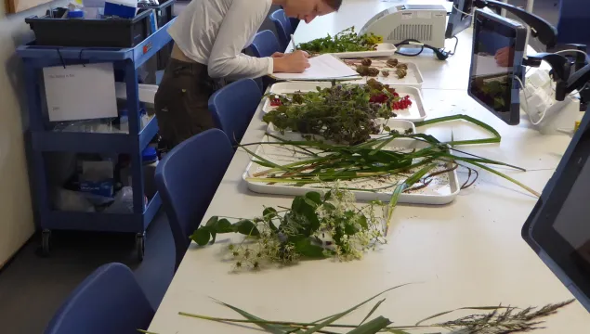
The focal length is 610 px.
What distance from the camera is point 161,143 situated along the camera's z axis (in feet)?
8.77

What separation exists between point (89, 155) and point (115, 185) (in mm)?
185

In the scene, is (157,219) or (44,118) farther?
(157,219)

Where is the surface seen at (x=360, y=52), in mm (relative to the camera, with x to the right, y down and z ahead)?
(302, -526, 2771)

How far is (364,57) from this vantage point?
2773 millimetres

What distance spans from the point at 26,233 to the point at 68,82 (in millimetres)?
752

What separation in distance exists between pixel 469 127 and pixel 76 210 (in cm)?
179

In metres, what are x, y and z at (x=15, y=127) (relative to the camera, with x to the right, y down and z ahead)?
(-1.20, -0.17, 2.59)

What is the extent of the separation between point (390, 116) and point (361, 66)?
656mm

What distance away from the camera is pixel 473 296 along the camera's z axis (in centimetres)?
112

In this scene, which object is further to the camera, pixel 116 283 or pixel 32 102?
pixel 32 102

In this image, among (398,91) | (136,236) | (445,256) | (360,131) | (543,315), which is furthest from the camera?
(136,236)

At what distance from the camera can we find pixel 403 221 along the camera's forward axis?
4.56 ft

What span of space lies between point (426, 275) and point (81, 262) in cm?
192

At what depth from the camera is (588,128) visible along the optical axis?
0.83 m

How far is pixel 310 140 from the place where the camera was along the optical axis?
176 centimetres

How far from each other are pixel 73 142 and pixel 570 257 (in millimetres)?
2217

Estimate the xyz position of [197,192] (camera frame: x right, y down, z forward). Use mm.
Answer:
(-262, 69, 1625)

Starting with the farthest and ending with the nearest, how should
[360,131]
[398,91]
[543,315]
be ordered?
[398,91] > [360,131] > [543,315]

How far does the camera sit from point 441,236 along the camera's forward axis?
1.33 m

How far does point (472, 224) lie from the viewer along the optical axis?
1.39 metres

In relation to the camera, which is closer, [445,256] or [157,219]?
[445,256]

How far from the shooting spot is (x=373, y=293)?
44.0 inches
